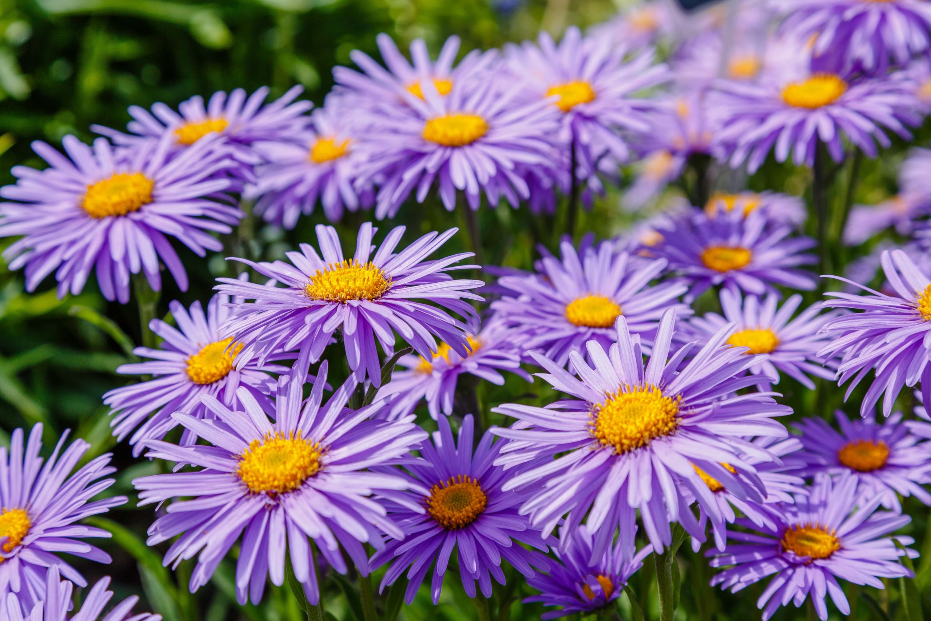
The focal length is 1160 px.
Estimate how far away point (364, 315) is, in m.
0.19
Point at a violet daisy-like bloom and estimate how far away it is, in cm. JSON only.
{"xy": [640, 438], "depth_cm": 17.9}
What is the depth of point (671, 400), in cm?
18.5
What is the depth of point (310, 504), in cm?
17.3
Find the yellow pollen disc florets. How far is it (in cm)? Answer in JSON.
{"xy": [634, 417], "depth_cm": 18.1}
